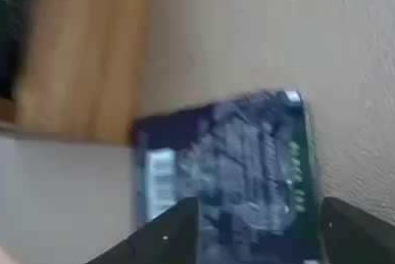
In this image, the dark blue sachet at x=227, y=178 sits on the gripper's left.
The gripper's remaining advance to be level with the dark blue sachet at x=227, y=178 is 1.3 cm.
